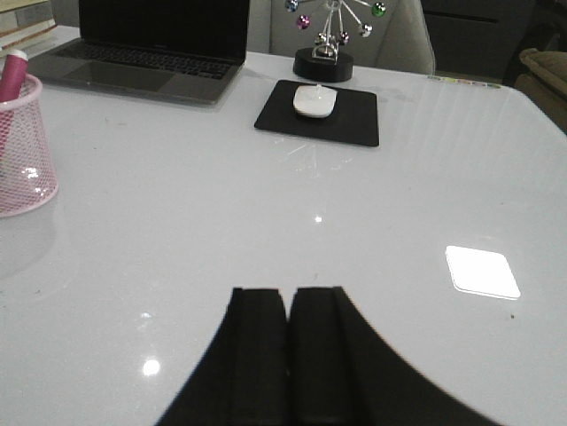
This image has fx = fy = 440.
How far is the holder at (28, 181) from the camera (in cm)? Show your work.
Real span ≈ 11.4 cm
Edge pixels: (29, 74), (29, 209)
Apparent span = 209 - 74 = 135 px
Distance = focal length * real span / apparent span = 440 * 11.4 / 135 = 37.2 cm
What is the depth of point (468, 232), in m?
0.42
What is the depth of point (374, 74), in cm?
81.5
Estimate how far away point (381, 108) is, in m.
0.67
